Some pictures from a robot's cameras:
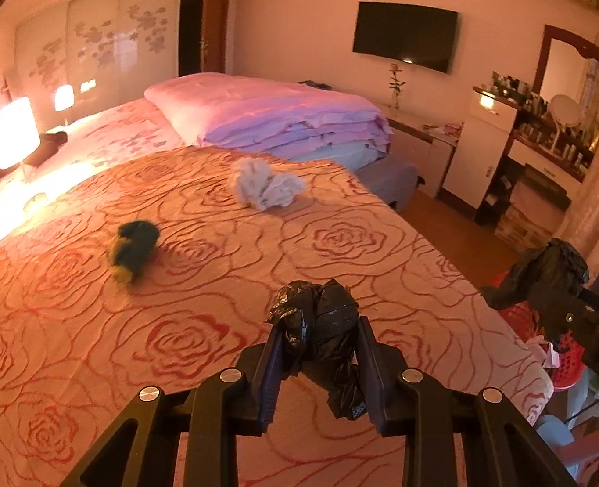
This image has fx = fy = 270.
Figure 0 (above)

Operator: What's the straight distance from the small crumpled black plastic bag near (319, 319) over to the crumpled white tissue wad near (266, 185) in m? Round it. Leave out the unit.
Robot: 0.20
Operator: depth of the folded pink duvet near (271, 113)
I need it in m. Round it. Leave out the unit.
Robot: 0.77
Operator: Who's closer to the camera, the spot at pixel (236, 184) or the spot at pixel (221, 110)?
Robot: spot at pixel (236, 184)
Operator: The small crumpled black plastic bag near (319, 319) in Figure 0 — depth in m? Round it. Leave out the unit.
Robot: 0.11
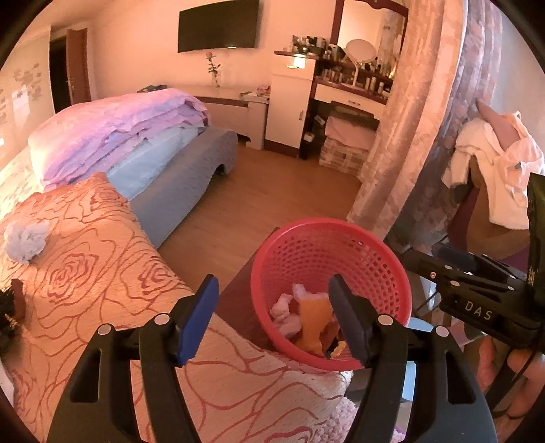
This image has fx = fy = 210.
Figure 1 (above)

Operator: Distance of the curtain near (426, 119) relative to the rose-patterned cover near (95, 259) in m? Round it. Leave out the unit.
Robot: 0.77
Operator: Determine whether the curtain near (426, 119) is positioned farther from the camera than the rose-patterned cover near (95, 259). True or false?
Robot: True
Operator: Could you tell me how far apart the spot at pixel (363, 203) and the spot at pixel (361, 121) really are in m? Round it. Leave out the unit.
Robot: 0.88
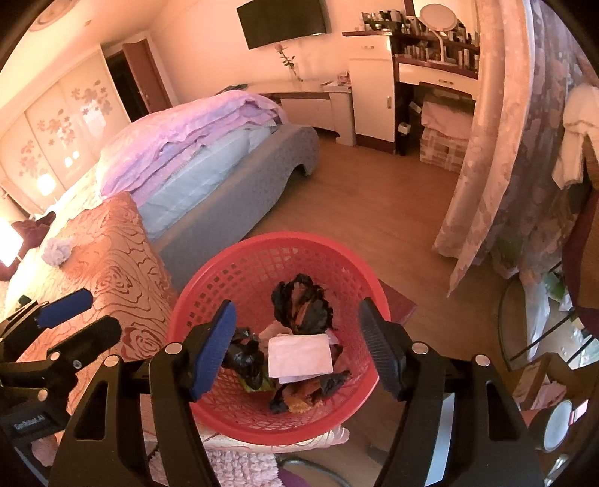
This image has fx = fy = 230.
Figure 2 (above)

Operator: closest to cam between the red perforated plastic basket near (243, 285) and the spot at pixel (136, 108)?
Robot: red perforated plastic basket near (243, 285)
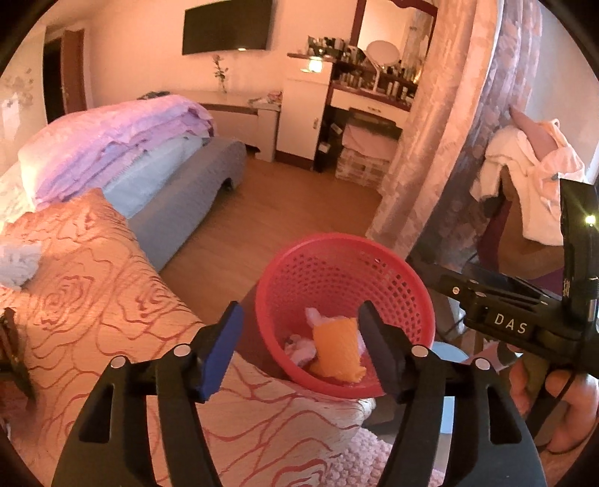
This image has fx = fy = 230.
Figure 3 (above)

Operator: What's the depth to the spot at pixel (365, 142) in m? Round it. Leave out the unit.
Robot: 1.35
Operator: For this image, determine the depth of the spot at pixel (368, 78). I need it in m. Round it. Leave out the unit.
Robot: 1.16
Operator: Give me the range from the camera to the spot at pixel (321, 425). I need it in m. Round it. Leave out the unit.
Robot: 0.11
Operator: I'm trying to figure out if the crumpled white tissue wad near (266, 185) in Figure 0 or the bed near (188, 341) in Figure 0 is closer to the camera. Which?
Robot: bed
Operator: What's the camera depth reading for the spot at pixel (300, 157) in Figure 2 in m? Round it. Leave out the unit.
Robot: 1.11
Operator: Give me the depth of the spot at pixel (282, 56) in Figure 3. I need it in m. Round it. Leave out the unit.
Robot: 1.30
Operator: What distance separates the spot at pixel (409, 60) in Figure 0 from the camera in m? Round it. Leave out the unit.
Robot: 1.59
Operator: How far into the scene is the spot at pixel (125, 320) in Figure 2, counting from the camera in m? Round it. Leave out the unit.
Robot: 0.17
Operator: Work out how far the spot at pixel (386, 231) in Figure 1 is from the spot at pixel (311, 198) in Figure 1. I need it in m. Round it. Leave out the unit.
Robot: 0.60
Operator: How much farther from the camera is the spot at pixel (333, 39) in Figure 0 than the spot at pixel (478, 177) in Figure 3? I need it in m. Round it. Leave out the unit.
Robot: 1.50
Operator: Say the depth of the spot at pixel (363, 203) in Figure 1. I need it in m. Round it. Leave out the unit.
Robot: 0.80
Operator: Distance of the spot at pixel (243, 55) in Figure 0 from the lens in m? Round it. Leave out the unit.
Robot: 3.26
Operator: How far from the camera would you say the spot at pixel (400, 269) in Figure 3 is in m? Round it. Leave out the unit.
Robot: 0.28
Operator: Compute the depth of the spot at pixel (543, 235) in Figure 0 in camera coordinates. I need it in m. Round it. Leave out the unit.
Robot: 1.09
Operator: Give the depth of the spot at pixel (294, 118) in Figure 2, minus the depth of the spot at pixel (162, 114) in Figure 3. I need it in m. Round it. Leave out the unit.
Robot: 0.88
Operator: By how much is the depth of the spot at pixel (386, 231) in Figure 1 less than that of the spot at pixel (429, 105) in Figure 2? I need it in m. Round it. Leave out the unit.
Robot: 0.31
